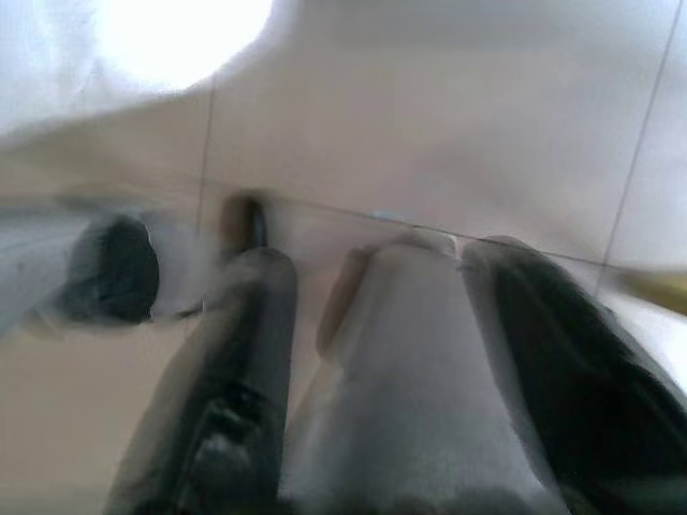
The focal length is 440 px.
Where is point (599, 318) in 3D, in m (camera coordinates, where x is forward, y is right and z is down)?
(0.070, 0.041, 0.011)

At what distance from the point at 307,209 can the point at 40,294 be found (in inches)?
13.13

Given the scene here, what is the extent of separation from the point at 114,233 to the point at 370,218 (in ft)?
1.022

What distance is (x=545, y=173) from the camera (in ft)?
1.668

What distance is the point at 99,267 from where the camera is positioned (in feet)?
0.847

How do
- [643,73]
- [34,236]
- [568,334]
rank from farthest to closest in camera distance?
[643,73], [34,236], [568,334]

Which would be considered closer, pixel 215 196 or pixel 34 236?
pixel 34 236

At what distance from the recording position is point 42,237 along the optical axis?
0.779ft

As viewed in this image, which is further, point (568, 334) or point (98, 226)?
point (98, 226)

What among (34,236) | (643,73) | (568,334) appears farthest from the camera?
(643,73)

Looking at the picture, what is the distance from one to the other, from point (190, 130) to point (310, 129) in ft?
0.474

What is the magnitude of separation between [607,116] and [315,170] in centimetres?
34.5

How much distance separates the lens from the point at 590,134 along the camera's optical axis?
50.1 cm

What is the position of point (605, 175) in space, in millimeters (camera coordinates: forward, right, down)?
(506, 308, -90)

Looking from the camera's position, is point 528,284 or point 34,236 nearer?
point 528,284

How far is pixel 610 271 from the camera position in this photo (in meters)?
0.518

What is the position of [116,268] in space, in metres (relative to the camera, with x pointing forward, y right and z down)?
(0.271, -0.143, 0.011)

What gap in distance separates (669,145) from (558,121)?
0.422 feet

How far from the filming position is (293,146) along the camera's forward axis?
0.522 meters

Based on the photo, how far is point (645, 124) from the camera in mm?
495

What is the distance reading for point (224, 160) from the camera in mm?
531

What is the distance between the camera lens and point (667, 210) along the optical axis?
0.504 meters

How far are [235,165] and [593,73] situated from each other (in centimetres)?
43.1
